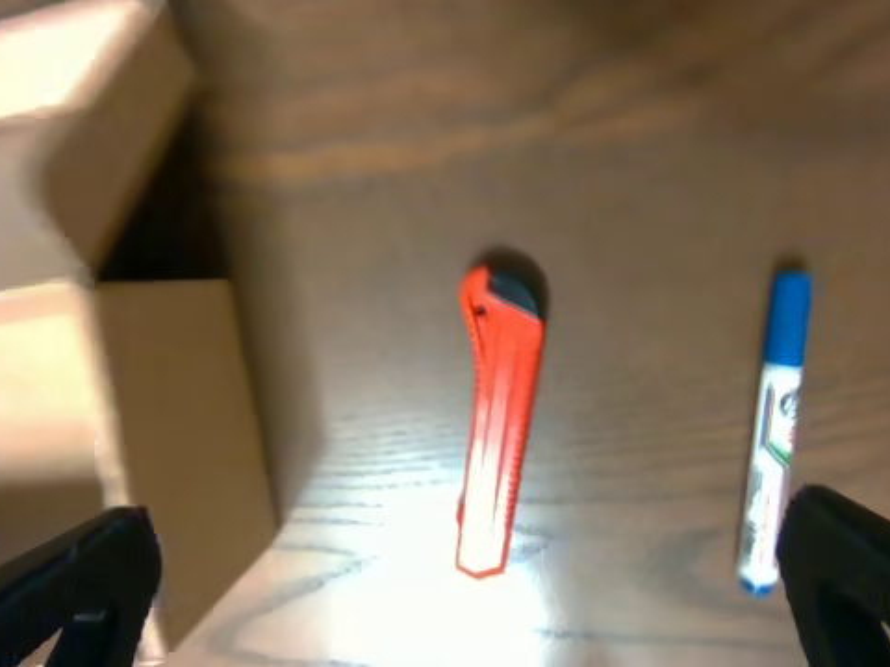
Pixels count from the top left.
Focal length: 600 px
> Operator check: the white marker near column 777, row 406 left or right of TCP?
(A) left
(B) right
B
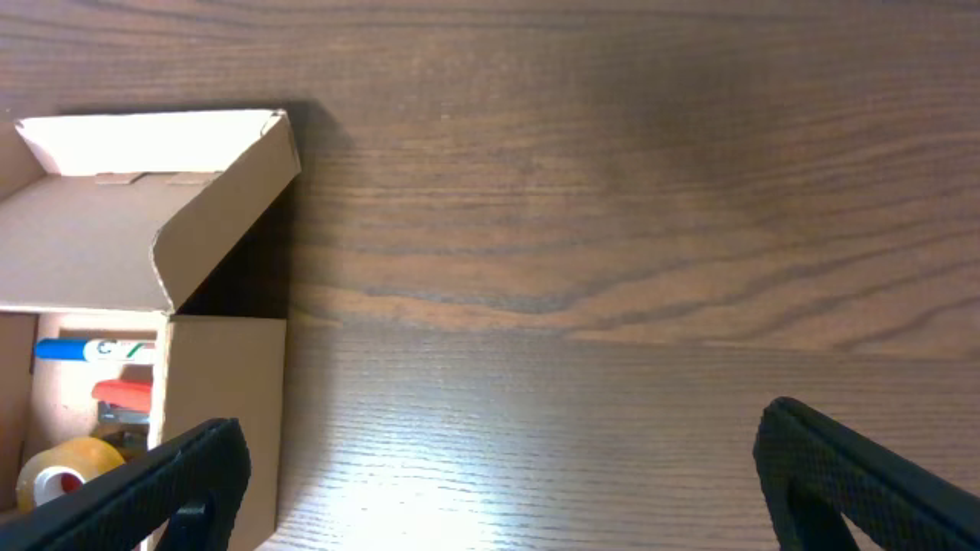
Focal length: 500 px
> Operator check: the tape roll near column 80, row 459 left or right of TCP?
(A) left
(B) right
A
